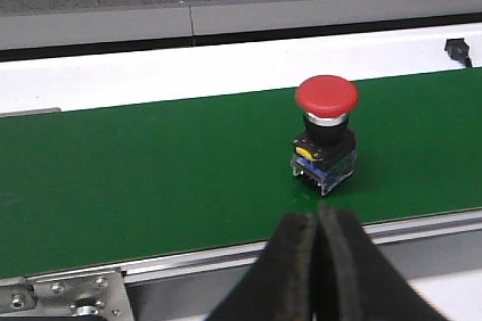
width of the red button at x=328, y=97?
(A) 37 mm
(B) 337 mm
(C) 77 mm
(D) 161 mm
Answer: (A) 37 mm
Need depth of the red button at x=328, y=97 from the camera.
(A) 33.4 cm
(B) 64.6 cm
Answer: (A) 33.4 cm
